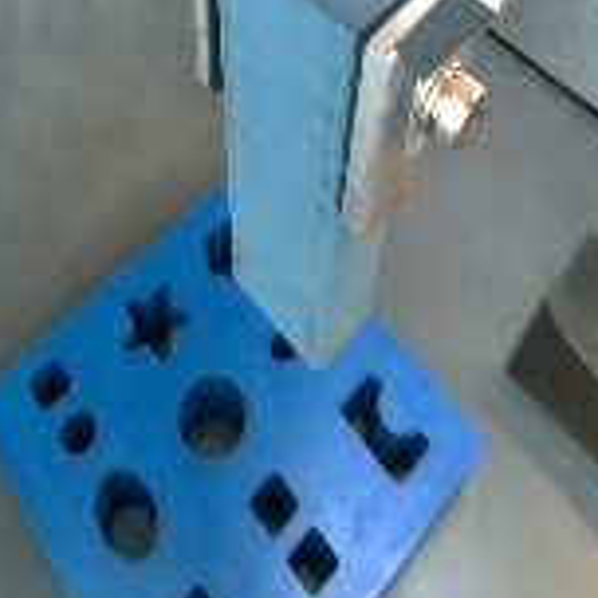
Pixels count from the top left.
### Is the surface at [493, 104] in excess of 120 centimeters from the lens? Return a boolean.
False

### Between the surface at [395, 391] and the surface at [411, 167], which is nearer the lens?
The surface at [411, 167] sits closer.

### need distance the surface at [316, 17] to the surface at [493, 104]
Around 51.5 centimeters, point to point.

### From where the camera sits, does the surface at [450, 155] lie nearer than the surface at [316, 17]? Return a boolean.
False

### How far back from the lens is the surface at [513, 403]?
Looks like 45.7 centimeters.

